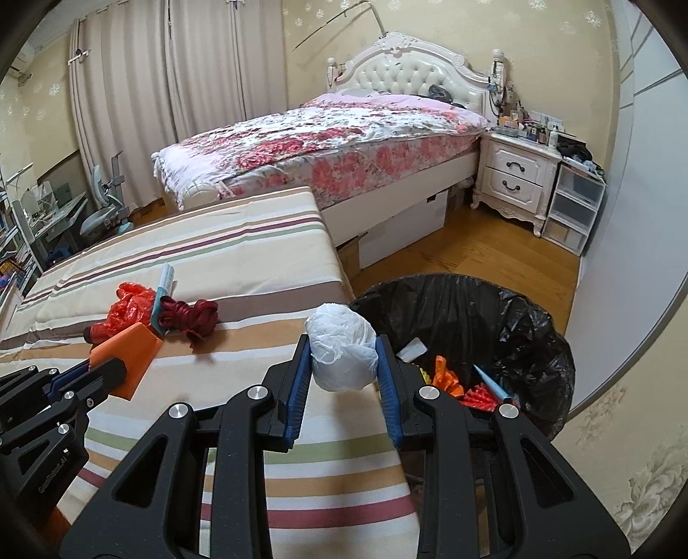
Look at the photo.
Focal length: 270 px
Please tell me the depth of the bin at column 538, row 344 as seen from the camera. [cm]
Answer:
approx. 24.4 centimetres
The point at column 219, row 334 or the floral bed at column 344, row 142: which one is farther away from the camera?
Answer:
the floral bed at column 344, row 142
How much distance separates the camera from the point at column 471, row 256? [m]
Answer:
approx. 1.264 metres
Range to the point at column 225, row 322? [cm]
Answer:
approx. 20.6 centimetres
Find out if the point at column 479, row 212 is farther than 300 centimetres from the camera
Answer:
no
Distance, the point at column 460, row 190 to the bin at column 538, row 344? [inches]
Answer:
approx. 61.7 inches
